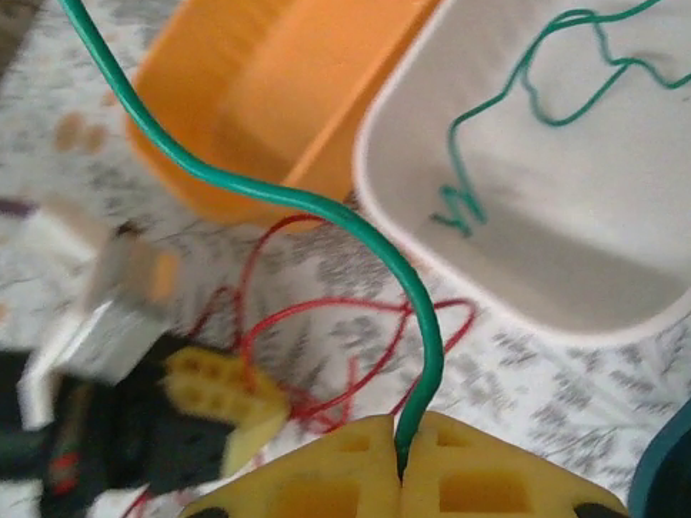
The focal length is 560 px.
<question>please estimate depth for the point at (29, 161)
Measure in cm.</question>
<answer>Its depth is about 51.9 cm.</answer>
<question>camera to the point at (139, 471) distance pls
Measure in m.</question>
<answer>0.260 m, roughly.</answer>
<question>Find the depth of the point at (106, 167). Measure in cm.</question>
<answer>Around 46.1 cm.</answer>
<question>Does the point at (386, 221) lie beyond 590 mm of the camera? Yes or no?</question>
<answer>No</answer>
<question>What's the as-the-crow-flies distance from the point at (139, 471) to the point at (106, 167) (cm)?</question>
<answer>Roughly 28.1 cm.</answer>
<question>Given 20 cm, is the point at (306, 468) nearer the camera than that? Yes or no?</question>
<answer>Yes</answer>
